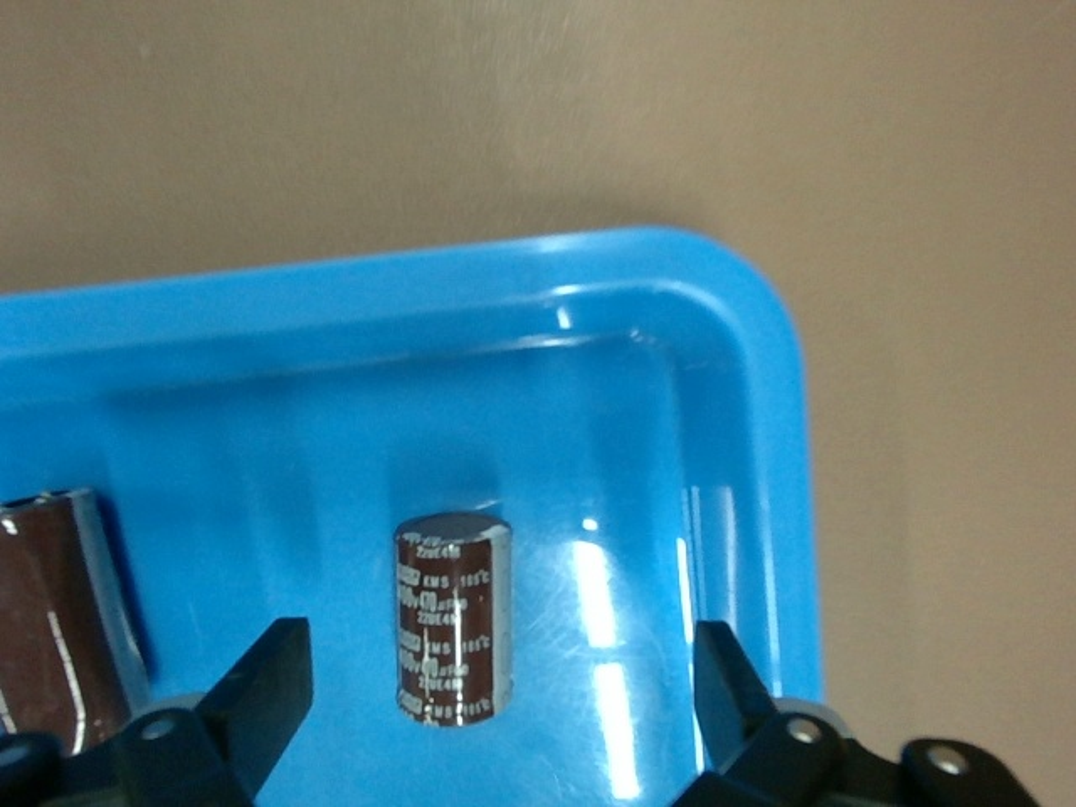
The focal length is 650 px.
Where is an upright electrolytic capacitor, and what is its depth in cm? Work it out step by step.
Position in the image: (453, 619)
Opposite edges: (453, 511), (453, 727)
Size in the image = 727 - 511 = 216 px
Physical size ≈ 5.2 cm
Distance = focal length × physical size / size in the image = 650 × 5.2 / 216 = 15.6 cm
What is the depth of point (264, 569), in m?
0.177
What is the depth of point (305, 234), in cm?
17.0
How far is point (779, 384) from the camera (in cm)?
15.1
